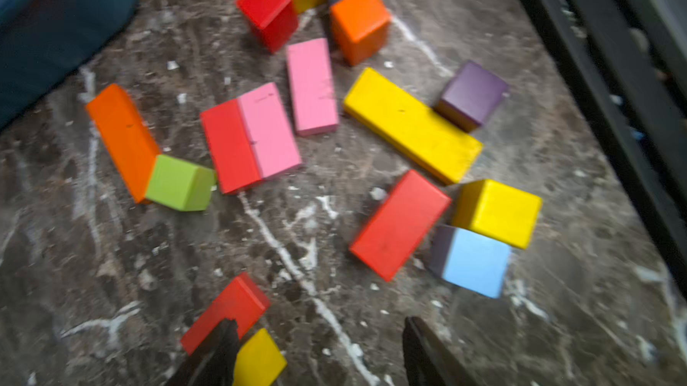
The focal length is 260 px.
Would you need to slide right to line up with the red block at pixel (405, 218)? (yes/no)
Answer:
Yes.
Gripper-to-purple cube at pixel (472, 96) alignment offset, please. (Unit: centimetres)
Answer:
Move 9.3 cm right and 6.1 cm up to align with the purple cube at pixel (472, 96).
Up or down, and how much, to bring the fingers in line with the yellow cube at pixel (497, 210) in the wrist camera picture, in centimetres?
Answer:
A correction of 0.8 cm up.
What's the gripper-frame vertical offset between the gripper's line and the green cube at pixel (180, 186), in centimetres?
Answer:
0.8 cm up.
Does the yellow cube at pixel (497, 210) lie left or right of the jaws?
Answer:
I'm going with right.
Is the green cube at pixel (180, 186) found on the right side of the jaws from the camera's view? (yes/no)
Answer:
No.
